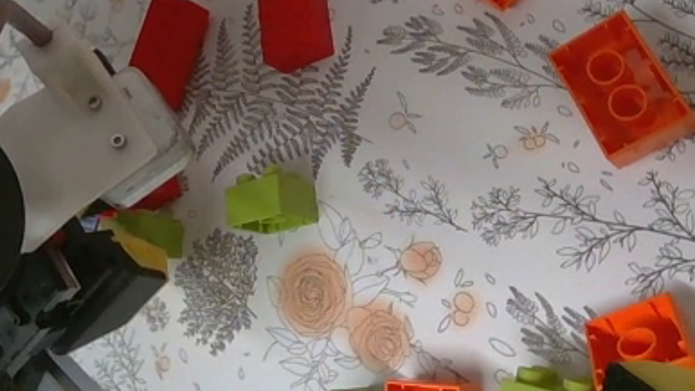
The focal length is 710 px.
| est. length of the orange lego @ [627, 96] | 5 cm |
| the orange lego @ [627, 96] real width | 3 cm |
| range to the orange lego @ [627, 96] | 25 cm |
